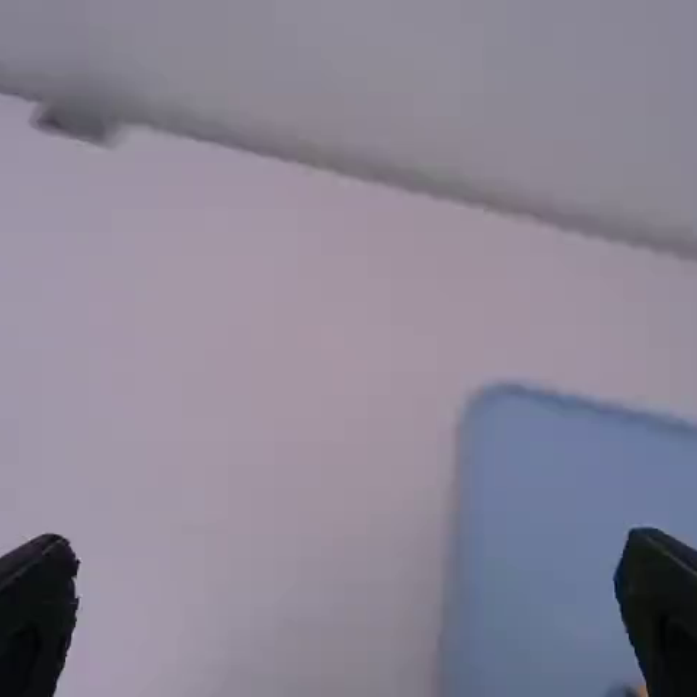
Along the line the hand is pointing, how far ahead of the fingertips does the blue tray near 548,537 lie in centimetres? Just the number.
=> 19.8
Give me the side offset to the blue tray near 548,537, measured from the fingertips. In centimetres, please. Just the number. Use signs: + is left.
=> -12.4
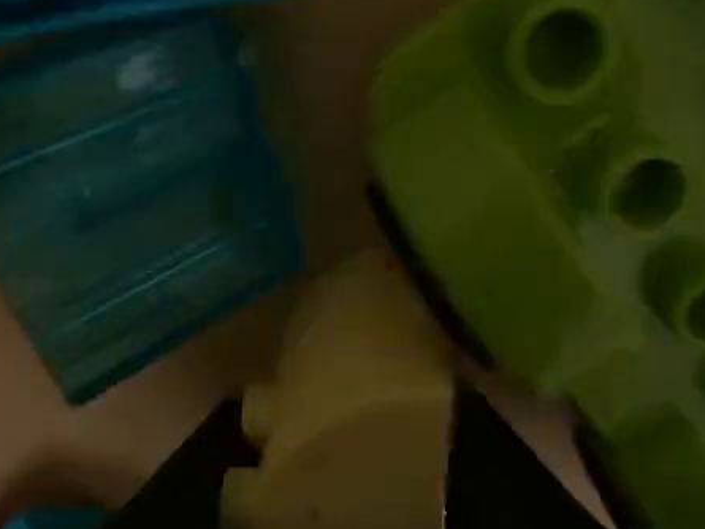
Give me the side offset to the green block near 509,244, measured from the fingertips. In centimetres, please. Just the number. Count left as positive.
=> -1.4
